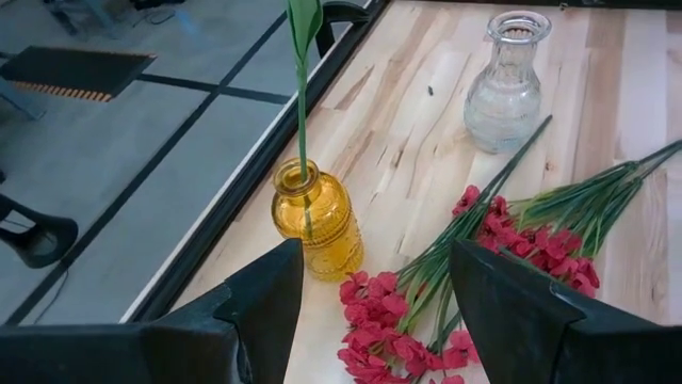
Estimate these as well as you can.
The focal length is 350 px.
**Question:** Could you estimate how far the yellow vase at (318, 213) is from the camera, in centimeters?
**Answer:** 26.4 cm or so.

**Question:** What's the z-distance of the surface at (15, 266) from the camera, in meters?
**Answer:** It's roughly 1.568 m from the lens.

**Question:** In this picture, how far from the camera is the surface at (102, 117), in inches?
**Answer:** I'd estimate 84.4 in.

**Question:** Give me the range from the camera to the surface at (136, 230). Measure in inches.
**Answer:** About 61.1 in from the camera.

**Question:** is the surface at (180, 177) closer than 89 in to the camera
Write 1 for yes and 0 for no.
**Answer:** 1

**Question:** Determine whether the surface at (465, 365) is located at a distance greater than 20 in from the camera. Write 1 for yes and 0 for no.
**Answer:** 0

